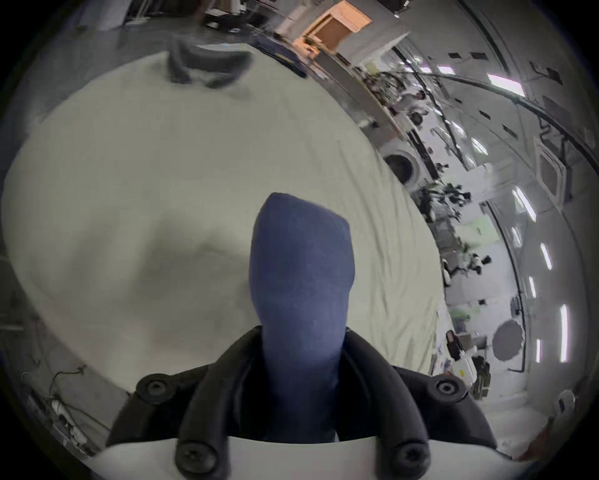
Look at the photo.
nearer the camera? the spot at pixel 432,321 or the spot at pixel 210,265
spot at pixel 210,265
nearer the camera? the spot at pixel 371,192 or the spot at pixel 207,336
spot at pixel 207,336
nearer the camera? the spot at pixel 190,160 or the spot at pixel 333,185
spot at pixel 190,160
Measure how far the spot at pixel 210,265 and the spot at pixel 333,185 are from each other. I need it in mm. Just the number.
328
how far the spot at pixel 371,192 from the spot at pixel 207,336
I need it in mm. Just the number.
594
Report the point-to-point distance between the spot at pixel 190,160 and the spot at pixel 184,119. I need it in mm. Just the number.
86
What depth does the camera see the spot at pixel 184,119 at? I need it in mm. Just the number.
197
